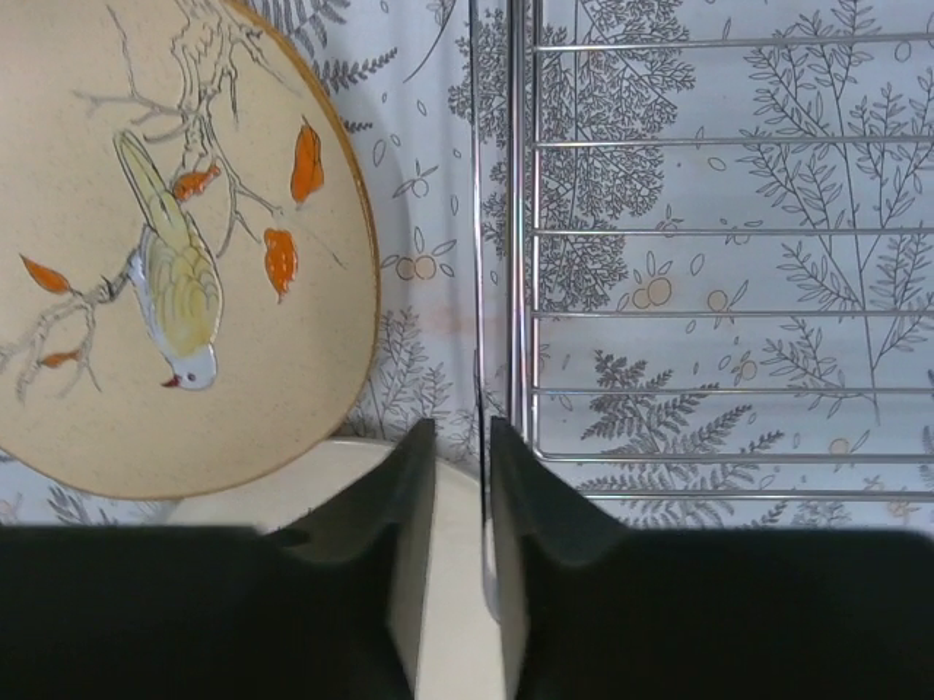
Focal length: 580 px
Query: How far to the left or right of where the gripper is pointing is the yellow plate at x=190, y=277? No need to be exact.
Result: The lateral offset of the yellow plate at x=190, y=277 from the gripper fingertips is 11 centimeters left.
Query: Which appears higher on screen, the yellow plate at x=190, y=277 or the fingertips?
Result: The yellow plate at x=190, y=277 is higher in the shot.
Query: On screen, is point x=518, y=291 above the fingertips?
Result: Yes.
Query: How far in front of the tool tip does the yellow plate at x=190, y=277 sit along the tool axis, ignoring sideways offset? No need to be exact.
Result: The axial distance from the jaws to the yellow plate at x=190, y=277 is 9 centimeters.
